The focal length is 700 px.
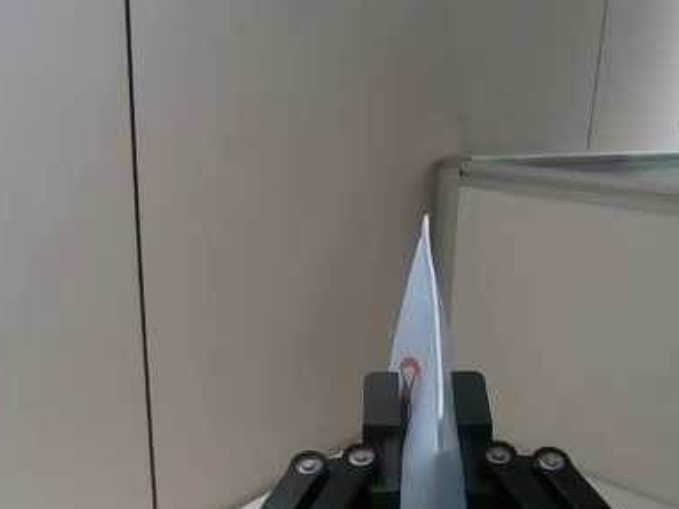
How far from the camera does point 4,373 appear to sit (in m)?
0.519

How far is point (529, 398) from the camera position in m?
0.880

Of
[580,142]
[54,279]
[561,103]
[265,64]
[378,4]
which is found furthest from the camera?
[580,142]

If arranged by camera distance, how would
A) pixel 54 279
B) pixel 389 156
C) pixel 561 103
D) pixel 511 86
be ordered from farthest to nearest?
pixel 561 103 > pixel 511 86 > pixel 389 156 > pixel 54 279

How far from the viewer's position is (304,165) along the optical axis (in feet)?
2.350

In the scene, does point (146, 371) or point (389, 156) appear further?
point (389, 156)

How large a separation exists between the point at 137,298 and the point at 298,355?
23.2 cm

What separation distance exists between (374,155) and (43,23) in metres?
0.392

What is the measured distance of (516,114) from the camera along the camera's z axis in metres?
1.044

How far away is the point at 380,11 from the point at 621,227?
355 millimetres

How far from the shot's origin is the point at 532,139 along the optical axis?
110.6 centimetres

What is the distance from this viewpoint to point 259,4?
0.630 m

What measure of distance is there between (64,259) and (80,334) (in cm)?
6.3

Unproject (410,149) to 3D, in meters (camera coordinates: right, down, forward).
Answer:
(0.087, -0.125, 0.854)

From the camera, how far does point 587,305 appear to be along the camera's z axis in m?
0.809

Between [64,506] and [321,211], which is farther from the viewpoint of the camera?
[321,211]

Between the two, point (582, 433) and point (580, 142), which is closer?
point (582, 433)

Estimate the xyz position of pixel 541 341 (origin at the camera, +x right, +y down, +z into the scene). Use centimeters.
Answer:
(25.5, 11.0, 85.7)

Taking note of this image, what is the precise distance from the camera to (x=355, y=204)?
79.5 cm

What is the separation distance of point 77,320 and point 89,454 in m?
0.123

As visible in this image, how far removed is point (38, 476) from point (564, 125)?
97.1 cm

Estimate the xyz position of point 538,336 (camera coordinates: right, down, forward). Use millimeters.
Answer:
(251, 103, 860)

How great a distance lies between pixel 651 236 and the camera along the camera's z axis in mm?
747
